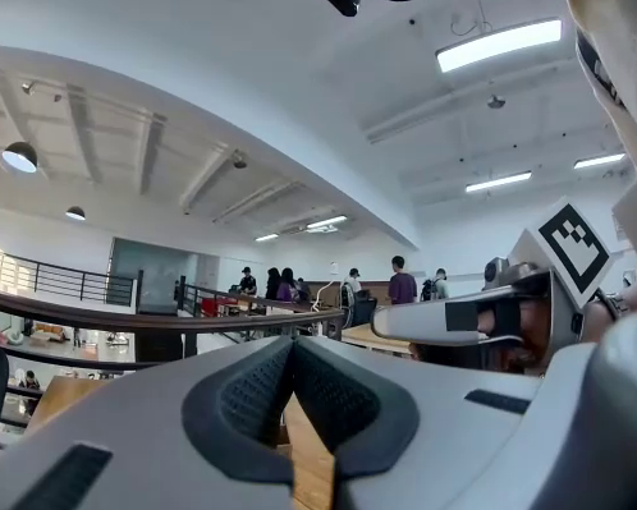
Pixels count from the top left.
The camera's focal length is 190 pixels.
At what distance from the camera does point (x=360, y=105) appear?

2.432m.

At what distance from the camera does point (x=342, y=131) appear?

2.507m.

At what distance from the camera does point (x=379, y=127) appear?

2.751m.

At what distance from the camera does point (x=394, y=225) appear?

3.388m.

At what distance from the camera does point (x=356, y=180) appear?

2.528m.

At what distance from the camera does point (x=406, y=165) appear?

3.505m.

